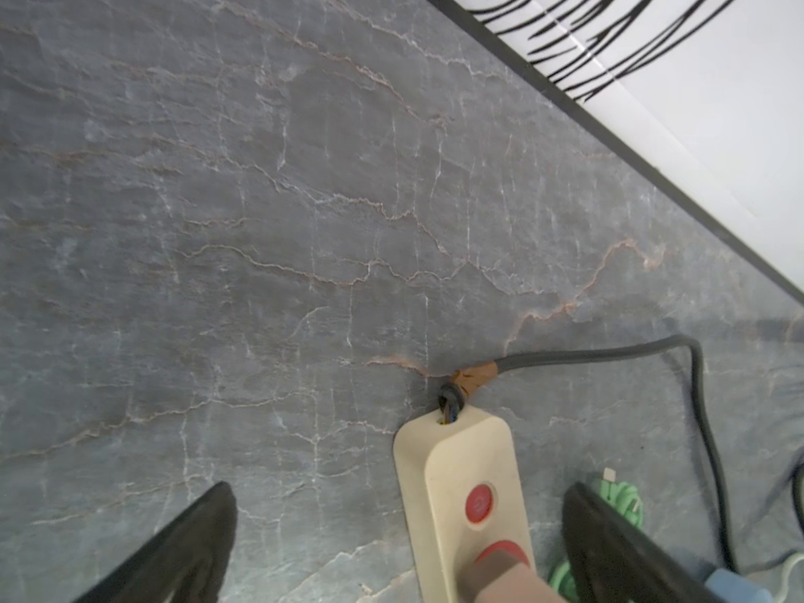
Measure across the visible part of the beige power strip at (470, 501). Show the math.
True size ≈ 5.3 cm
Endpoints: (405, 515), (521, 492)
Size in the image = √((521 − 405)² + (515 − 492)²) = 118 px
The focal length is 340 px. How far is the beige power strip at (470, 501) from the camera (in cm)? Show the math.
Depth = focal length × true size ÷ size in the image = 340 × 5.3 ÷ 118 = 15.3 cm
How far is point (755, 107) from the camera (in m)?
0.245
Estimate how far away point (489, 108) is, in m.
0.196
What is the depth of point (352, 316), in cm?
15.2
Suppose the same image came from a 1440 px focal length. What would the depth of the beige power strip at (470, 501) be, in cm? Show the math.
Depth = focal length × true size ÷ size in the image = 1440 × 5.3 ÷ 118 = 64.7 cm
